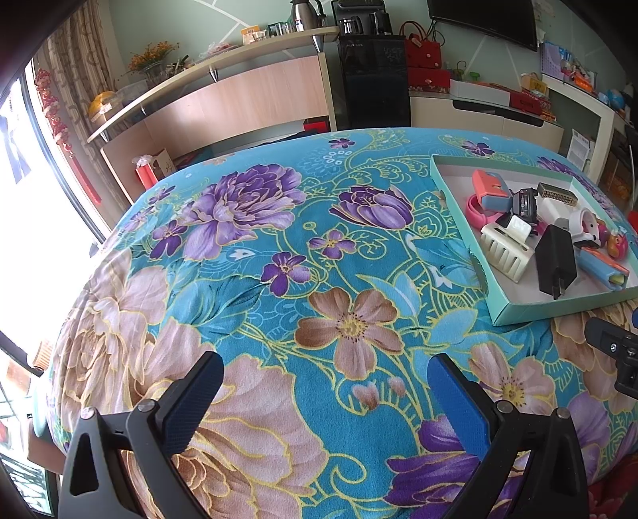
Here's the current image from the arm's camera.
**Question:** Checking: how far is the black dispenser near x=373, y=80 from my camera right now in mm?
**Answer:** Approx. 898 mm

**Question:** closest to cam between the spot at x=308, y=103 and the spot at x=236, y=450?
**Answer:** The spot at x=236, y=450

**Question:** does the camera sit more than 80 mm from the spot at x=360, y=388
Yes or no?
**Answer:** Yes

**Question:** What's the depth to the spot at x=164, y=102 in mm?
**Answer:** Approx. 1115 mm

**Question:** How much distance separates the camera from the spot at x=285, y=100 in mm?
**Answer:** Approx. 1117 mm

